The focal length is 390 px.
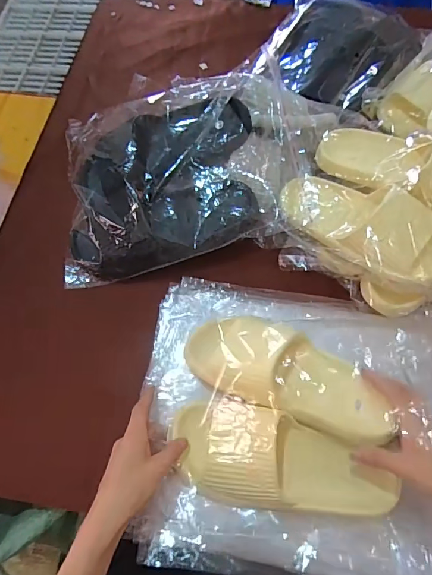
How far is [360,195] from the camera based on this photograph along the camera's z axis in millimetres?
548

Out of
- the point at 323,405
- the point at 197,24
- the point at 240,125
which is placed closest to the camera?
the point at 323,405

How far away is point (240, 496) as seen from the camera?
1.396 ft

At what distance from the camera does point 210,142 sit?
22.42 inches

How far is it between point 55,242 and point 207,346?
1.114ft

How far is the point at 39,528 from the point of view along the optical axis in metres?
0.489

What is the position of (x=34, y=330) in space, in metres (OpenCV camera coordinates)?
(-0.275, 0.065, 0.589)

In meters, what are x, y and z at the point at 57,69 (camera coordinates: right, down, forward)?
(-0.368, -0.508, 0.907)

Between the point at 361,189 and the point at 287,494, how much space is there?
16.23 inches

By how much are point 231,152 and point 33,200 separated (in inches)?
13.75

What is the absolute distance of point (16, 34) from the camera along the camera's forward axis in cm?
97.2

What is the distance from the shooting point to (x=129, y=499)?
1.244 feet

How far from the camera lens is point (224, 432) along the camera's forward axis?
43.8 cm

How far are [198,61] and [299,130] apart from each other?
36.5 cm

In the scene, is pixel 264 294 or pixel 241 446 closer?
pixel 241 446

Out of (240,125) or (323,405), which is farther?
(240,125)

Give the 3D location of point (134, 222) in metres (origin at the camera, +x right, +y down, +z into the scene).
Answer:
(-0.111, -0.089, 0.533)

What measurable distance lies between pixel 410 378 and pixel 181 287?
333mm

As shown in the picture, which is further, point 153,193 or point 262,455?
point 153,193

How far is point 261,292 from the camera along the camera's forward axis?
57.4 cm

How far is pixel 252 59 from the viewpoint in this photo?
0.570 m

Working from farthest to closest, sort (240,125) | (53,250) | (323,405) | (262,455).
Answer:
(53,250), (240,125), (323,405), (262,455)

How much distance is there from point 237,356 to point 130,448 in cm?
15.4
